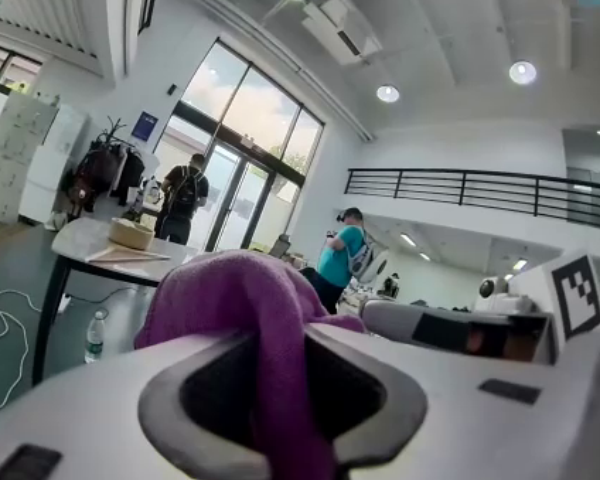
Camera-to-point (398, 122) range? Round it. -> Approximately 5.5 meters.
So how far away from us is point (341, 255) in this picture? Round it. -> Approximately 2.3 meters.
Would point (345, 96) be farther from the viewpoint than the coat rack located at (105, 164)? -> Yes.
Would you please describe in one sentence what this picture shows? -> A purple cloth is held in the dark jaws of a gripper in a bright, high-ceilinged room, with two people wearing backpacks, a table and tall windows in the background.
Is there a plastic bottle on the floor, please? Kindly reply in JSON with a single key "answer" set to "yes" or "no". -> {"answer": "yes"}
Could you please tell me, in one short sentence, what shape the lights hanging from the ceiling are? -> The ceiling lights are round.
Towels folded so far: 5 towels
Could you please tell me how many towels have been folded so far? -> 5 towels
